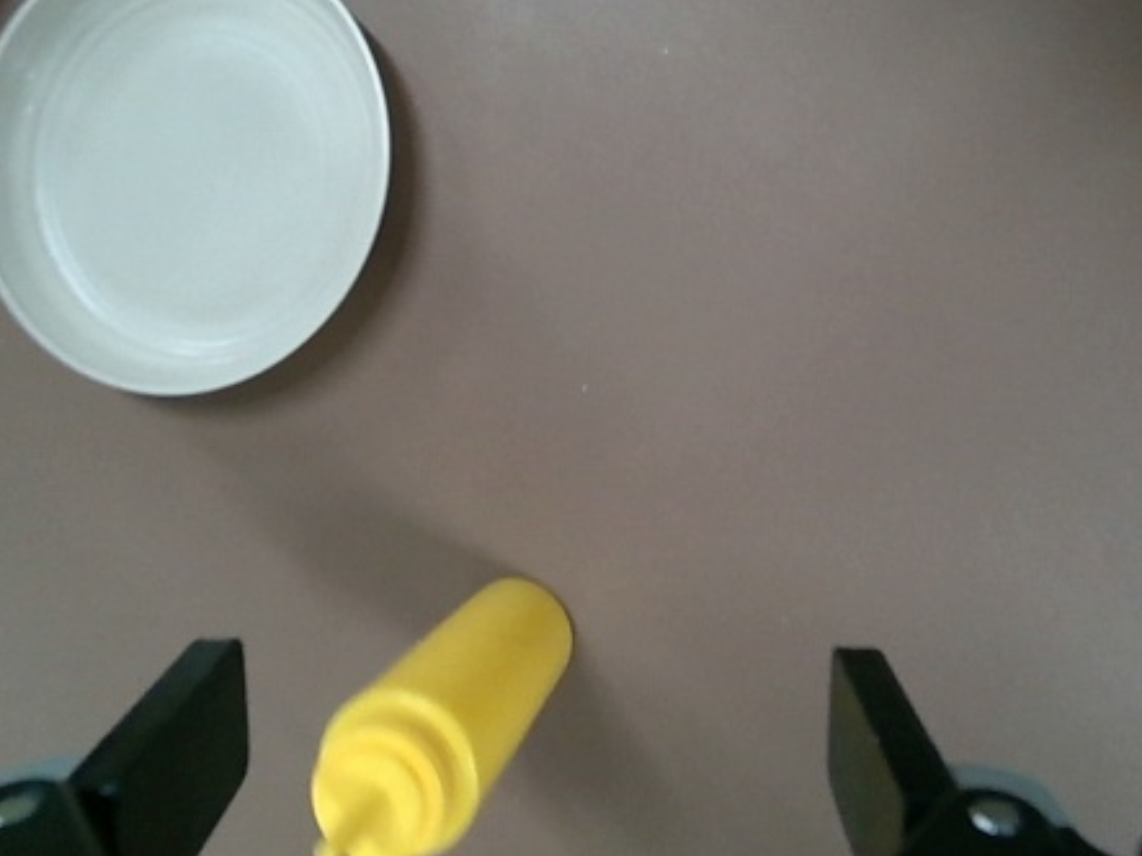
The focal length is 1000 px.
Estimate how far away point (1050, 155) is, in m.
0.379
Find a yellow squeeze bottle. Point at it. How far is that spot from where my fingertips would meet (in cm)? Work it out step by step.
Where the fingertips would meet: at (547, 669), depth ≈ 16.4 cm
Yellow squeeze bottle: at (418, 746), depth ≈ 27.0 cm
Ahead = object depth - fingertip depth = 27.0 - 16.4 = 10.6 cm
Right of the fingertips ≈ -4.2 cm
Down from the fingertips ≈ 6.0 cm
Straight-line distance = sqrt(ahead^2 + right^2 + down^2) = sqrt(10.6^2 + (-4.2)^2 + 6.0^2) = 12.9 cm
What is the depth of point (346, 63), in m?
0.416
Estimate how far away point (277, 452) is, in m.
0.435
